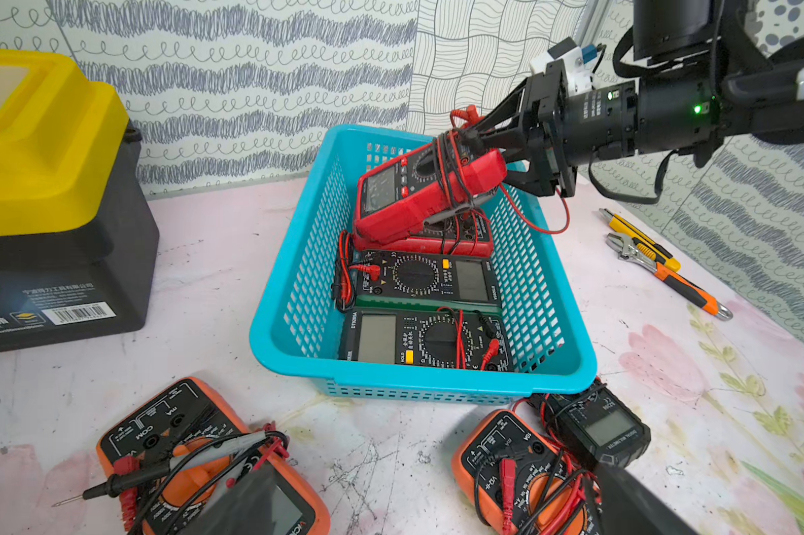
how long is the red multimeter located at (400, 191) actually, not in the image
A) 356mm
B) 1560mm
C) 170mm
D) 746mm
C)
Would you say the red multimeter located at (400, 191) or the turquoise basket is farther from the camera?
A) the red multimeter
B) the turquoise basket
A)
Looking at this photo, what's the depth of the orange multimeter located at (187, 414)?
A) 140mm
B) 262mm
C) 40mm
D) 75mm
B)
